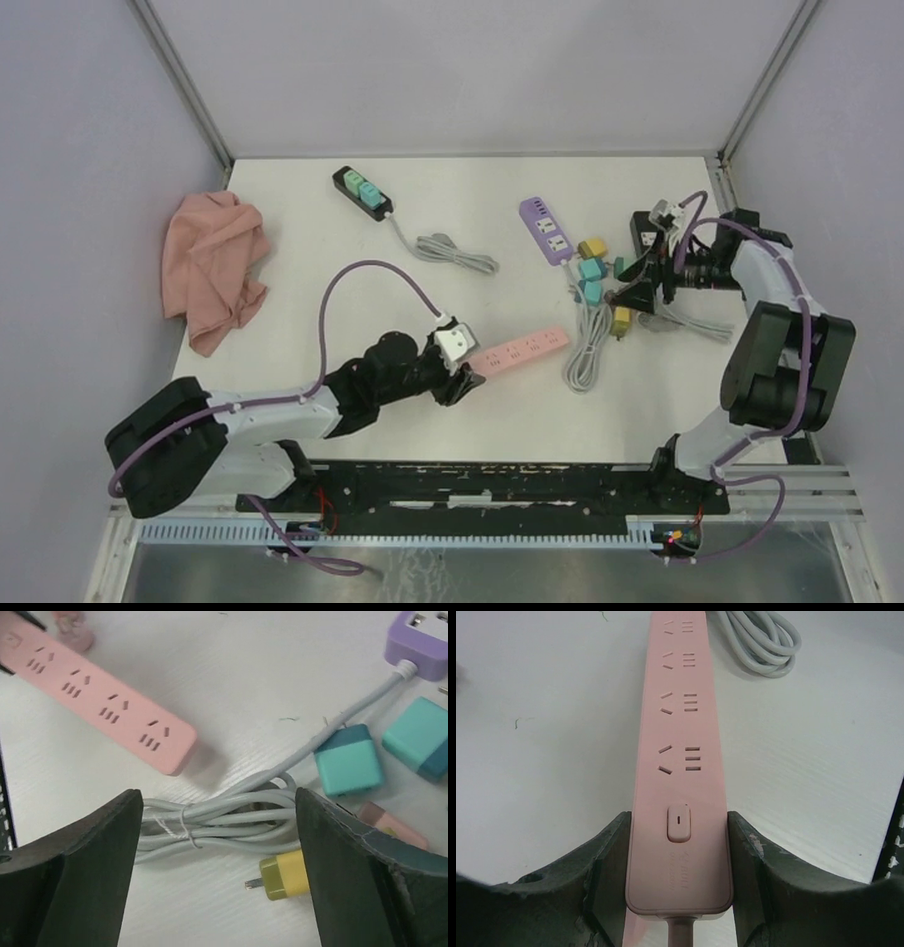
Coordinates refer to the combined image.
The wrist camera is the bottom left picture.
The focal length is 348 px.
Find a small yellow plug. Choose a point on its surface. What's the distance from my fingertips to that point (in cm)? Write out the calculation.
Where the fingertips would meet: pixel (217, 794), depth: about 15.0 cm
Small yellow plug: pixel (287, 876), depth: about 22.1 cm
Ahead = object depth - fingertip depth = 22.1 - 15.0 = 7.1 cm
Right of the fingertips: about 4.4 cm
Down from the fingertips: about 6.0 cm
Total distance = sqrt(ahead^2 + right^2 + down^2) = sqrt(7.1^2 + 4.4^2 + 6.0^2) = 10.3 cm
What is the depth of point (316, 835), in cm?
11.5
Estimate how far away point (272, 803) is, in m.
0.243
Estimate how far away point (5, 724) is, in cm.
42.1
